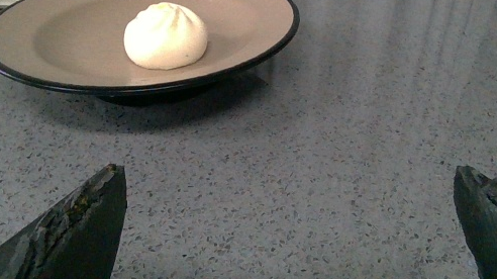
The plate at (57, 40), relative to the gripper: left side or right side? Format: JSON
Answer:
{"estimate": "left"}
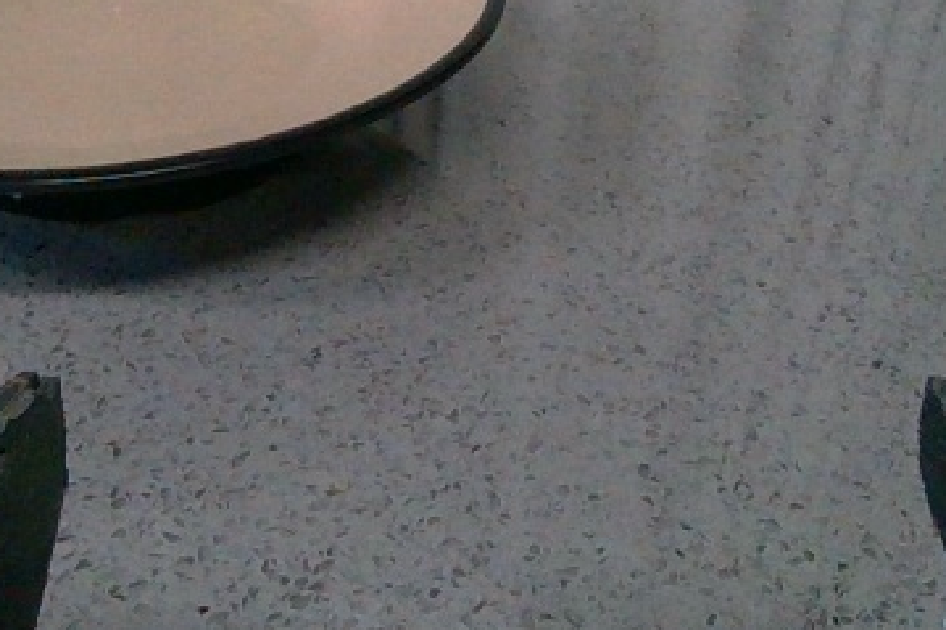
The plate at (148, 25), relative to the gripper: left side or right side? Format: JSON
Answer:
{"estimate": "left"}
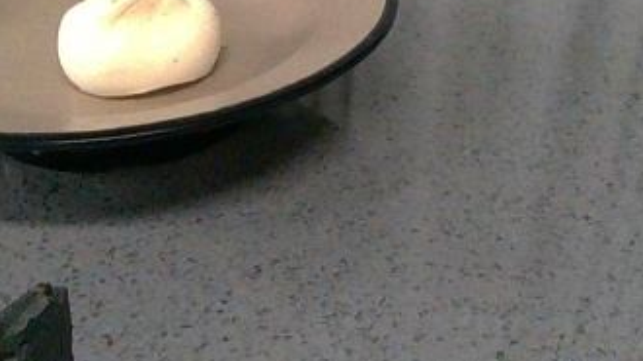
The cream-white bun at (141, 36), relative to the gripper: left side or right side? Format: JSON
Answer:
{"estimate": "left"}
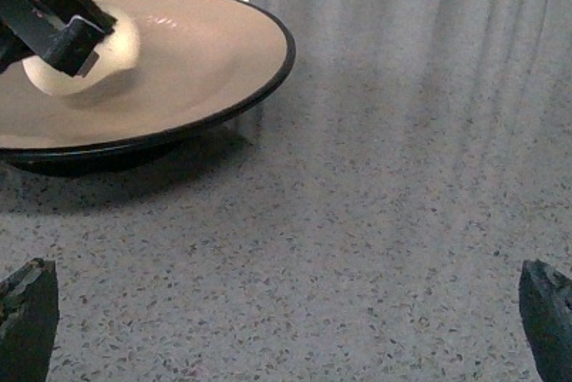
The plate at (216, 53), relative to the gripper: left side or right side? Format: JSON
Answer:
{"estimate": "left"}
